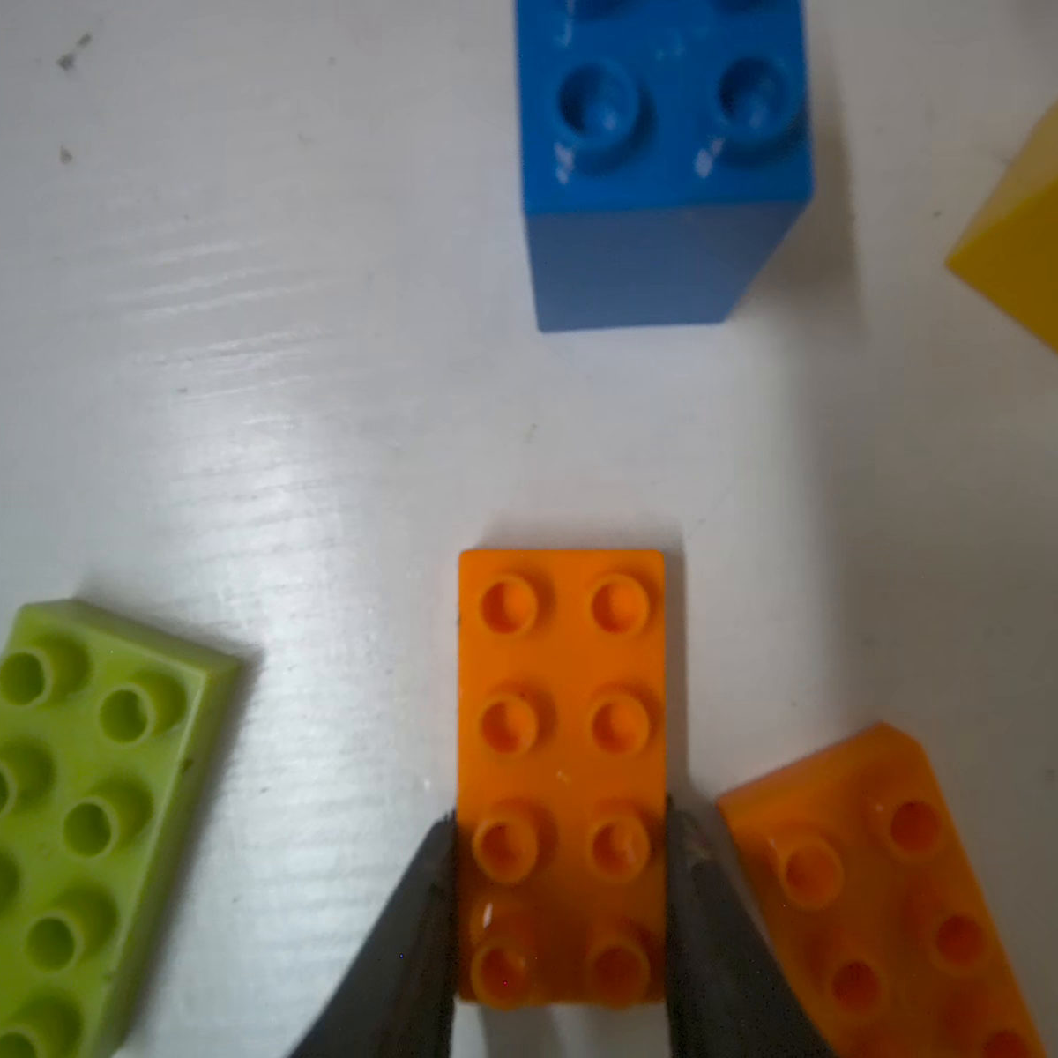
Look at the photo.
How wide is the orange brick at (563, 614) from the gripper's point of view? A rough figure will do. 31 millimetres
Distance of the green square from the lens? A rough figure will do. 93 millimetres
